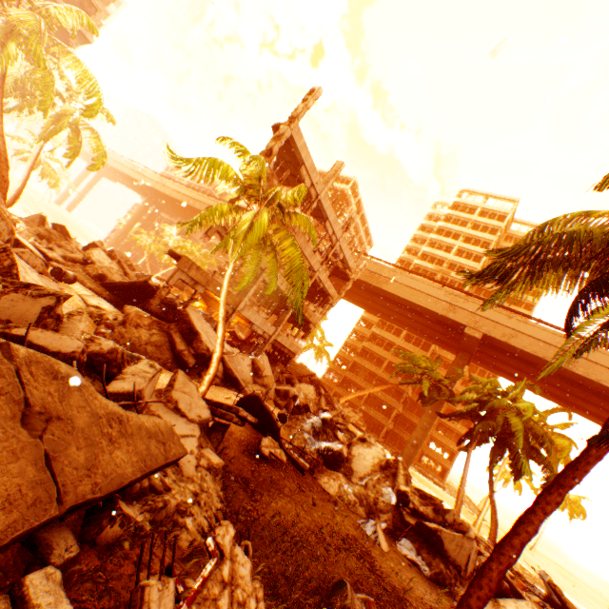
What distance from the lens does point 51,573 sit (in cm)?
263

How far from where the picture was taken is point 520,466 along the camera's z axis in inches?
871

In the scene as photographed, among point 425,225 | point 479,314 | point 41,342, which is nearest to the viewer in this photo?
point 41,342

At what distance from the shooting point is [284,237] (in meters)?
10.2

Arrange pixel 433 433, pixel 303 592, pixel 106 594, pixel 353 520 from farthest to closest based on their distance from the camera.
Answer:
pixel 433 433 > pixel 353 520 > pixel 303 592 > pixel 106 594

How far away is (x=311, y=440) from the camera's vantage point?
47.1ft

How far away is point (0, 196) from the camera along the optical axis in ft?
27.9

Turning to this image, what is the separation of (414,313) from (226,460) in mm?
33041

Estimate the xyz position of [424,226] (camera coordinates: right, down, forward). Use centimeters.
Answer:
(2579, -1662, 6525)

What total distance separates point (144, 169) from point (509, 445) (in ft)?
254

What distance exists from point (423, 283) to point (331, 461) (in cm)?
2653

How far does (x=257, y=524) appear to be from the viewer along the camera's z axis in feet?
23.1

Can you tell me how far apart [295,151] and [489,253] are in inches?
541

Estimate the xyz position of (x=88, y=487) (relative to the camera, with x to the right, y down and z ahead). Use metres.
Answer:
(-2.19, 1.86, 3.09)

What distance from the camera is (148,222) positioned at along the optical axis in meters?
70.7

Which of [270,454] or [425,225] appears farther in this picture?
[425,225]

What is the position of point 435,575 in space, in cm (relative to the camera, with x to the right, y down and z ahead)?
(411, 849, 955)

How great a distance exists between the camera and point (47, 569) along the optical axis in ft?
8.62

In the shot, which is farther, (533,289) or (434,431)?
(533,289)

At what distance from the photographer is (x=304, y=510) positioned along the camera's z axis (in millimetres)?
8797

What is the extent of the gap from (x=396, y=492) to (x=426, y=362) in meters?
17.5

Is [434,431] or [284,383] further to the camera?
[434,431]

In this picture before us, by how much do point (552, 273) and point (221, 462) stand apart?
10333 millimetres
